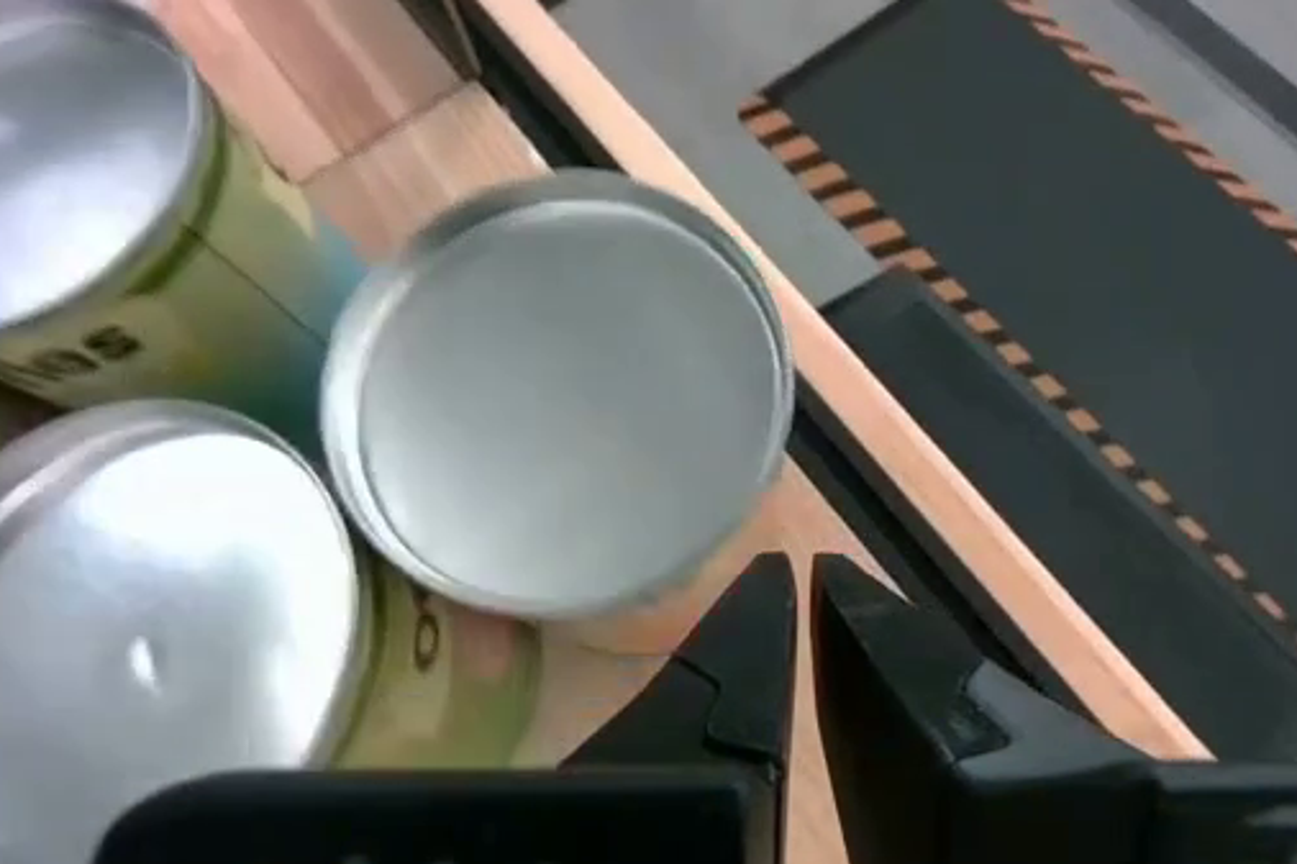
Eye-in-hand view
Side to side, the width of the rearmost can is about 7 centimeters.
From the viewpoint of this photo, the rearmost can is 12 centimeters away.
